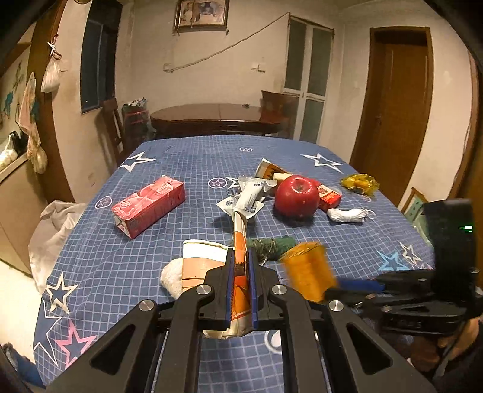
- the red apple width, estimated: 3.1in.
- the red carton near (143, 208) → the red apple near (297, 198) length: 9.7in.
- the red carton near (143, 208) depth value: 10.3in.
